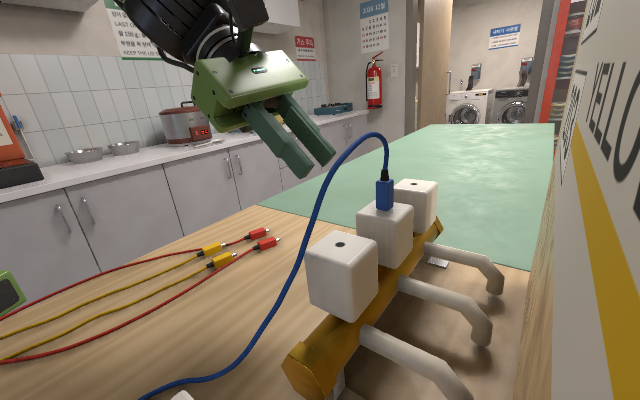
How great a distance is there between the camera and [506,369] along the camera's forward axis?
23.0cm

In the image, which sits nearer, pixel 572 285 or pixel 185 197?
pixel 572 285

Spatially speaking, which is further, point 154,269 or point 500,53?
point 500,53

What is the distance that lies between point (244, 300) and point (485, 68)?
5.76 m

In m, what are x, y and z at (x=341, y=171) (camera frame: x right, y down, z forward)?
(0.063, -0.084, 0.827)

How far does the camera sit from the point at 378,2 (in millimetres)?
2634

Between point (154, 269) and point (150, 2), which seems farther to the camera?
point (154, 269)

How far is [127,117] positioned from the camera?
1.75 meters

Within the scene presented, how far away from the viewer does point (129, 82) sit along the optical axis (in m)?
1.73

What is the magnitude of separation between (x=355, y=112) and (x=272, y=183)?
1.30m

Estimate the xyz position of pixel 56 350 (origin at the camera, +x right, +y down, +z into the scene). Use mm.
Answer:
(-270, 154, 288)

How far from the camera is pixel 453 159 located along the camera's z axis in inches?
32.79

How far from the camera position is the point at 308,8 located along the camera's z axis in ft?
9.28

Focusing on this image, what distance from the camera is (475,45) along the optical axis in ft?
15.48

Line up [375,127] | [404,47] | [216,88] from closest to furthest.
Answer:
[216,88] < [404,47] < [375,127]

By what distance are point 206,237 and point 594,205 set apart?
1.717 feet

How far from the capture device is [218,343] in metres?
0.28

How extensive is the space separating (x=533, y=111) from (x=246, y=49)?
2676 mm

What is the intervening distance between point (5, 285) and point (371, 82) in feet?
9.22

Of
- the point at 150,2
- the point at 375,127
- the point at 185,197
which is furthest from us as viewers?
the point at 375,127

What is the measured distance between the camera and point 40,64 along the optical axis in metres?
1.42

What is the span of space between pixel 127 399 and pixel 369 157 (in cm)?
85.1

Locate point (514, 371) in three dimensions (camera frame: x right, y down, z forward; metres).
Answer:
(0.158, 0.139, 0.228)
